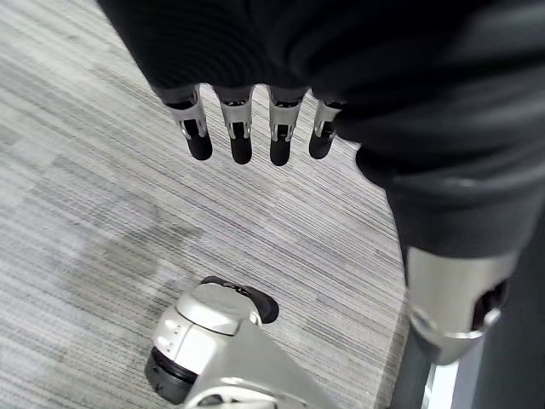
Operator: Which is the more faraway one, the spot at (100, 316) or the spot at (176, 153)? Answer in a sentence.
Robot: In this photo, of the spot at (100, 316) and the spot at (176, 153), the more distant one is the spot at (176, 153).
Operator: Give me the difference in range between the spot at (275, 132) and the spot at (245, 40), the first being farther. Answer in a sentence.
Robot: Behind the spot at (245, 40), at a greater camera distance, sits the spot at (275, 132), by 9.2 centimeters.
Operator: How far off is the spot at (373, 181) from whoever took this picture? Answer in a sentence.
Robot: The spot at (373, 181) sits 6.0 centimeters from the camera.
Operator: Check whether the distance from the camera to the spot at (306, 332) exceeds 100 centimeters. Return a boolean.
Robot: False
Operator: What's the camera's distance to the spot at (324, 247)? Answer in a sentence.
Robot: Relative to the camera, the spot at (324, 247) sits at a depth of 69.8 centimeters.
